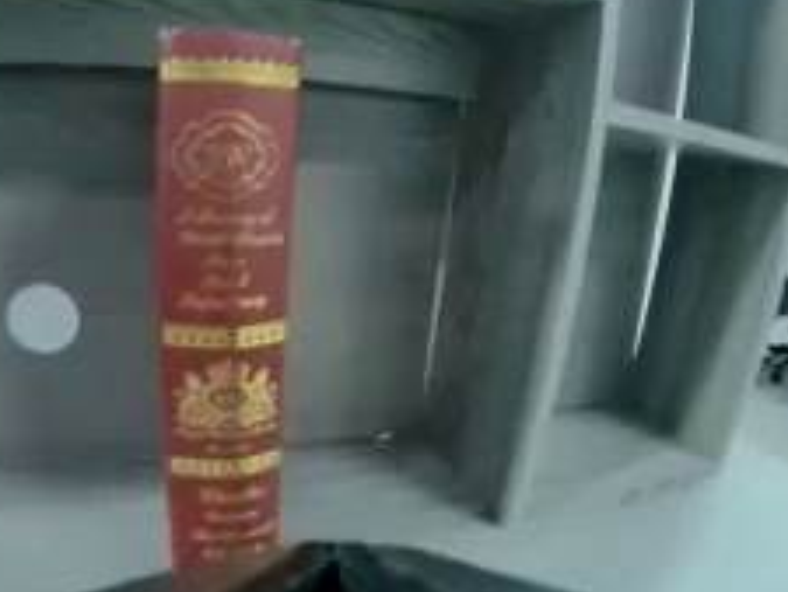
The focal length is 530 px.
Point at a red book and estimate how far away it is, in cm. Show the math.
Pixel: (222, 299)
Edges: (155, 298), (288, 305)
Apparent size = sqrt((288 - 155)^2 + (305 - 298)^2) = 133 px
Physical size ≈ 5.0 cm
Distance = focal length * physical size / apparent size = 530 * 5.0 / 133 = 19.9 cm
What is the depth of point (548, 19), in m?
0.284
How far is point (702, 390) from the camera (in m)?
0.439
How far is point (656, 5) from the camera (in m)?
0.410
